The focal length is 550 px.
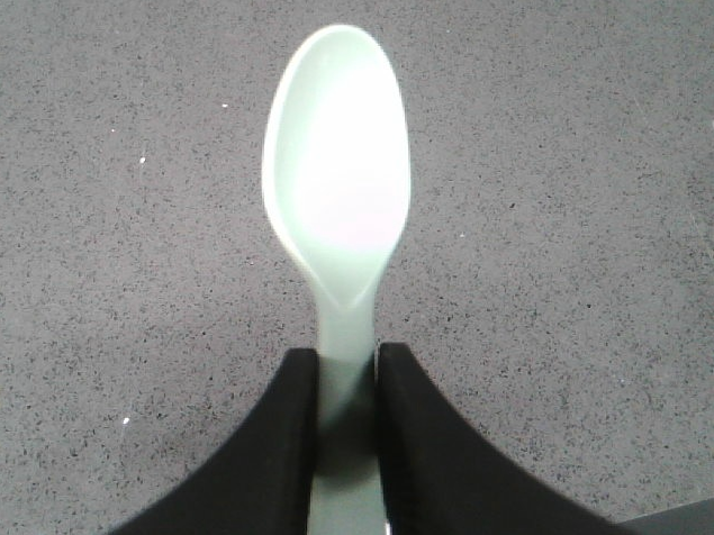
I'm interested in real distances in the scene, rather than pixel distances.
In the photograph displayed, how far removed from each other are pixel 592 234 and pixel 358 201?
1.319 ft

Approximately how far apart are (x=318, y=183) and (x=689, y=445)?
16.35 inches

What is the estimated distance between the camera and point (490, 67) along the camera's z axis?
1.724 ft

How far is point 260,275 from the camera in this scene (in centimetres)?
42.8

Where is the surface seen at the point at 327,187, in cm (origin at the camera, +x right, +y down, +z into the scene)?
(-0.6, -1.7, 11.8)

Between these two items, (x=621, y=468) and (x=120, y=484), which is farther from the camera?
(x=621, y=468)

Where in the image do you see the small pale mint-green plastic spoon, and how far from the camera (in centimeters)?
(339,168), 11.9 centimeters

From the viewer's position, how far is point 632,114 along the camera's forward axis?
522mm

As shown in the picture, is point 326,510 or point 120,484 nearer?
point 326,510

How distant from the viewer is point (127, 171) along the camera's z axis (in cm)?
44.7

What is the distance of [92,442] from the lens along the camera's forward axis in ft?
1.23

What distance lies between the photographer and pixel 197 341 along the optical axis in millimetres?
406

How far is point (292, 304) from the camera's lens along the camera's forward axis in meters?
0.42

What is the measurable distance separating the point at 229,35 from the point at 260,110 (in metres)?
0.09

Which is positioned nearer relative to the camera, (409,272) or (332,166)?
(332,166)

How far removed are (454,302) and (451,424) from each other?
0.36m

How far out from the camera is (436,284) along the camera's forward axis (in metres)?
0.44

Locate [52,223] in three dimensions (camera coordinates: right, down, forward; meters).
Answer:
(-0.234, -0.034, 0.425)
